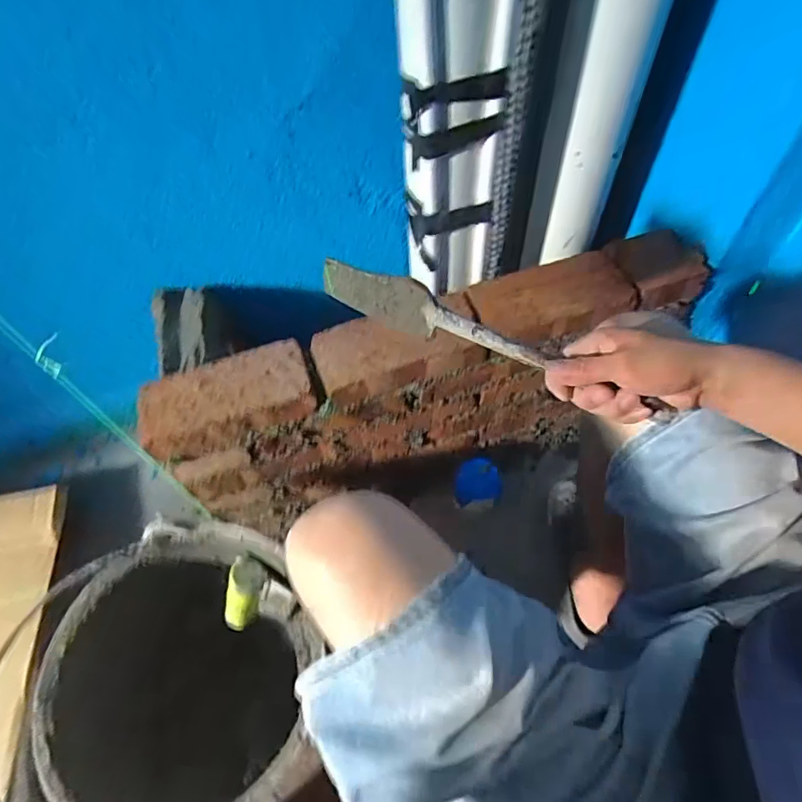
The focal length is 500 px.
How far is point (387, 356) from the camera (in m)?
0.63
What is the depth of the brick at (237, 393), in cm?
64.0
